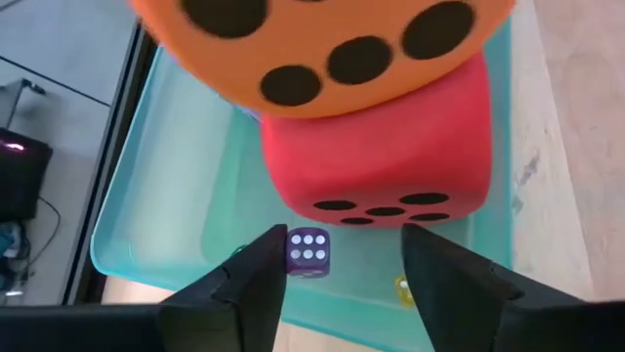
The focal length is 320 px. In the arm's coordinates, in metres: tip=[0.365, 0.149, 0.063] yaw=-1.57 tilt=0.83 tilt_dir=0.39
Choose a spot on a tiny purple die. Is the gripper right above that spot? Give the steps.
Tiny purple die: pixel (308, 251)
Spot straight below the gripper: (383, 261)
Error right in the picture ≈ -0.008 m
Error up in the picture ≈ -0.007 m (measured parallel to the ground, though from here the point appears above the landing spot)
Picture right, in the arm's axes = (cos(yaw), sin(yaw)) = (cos(-1.57), sin(-1.57)) = (0.001, -1.000)
Picture up, in the arm's axes = (-sin(yaw), cos(yaw)) = (1.000, 0.001)
Move = error right × picture right + error up × picture up = -0.008 × (0.001, -1.000) + (-0.007) × (1.000, 0.001) = (-0.007, 0.008) m
New position = tip + move = (0.365, 0.149) + (-0.007, 0.008) = (0.358, 0.157) m
Distance to move = √((-0.007)² + 0.008²) = 0.011 m
Lined up (within 0.02 m)? 0.011 < 0.02, so yes
